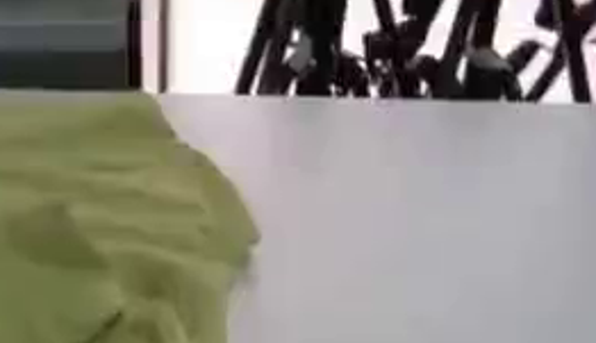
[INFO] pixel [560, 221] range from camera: 39.5 cm
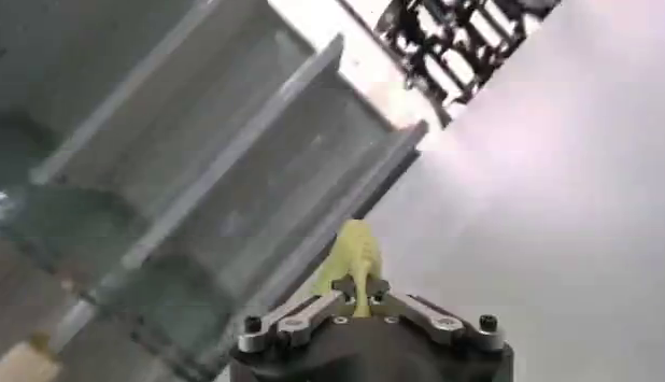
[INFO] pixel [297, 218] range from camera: 139.3 cm
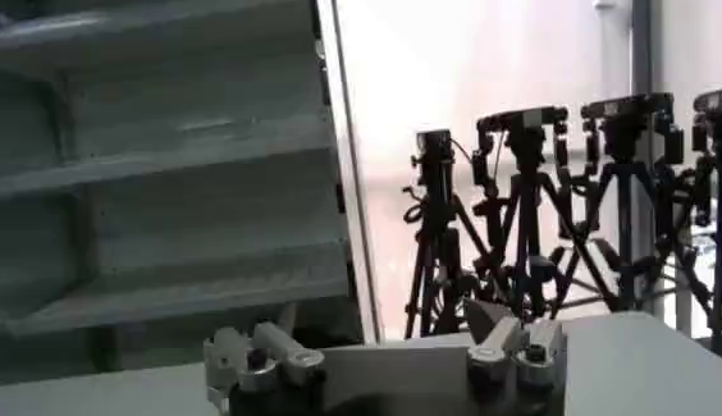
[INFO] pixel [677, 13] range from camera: 144.5 cm
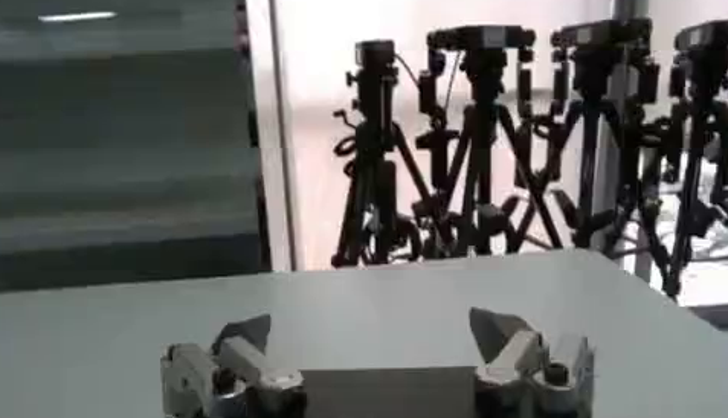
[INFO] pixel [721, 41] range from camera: 112.3 cm
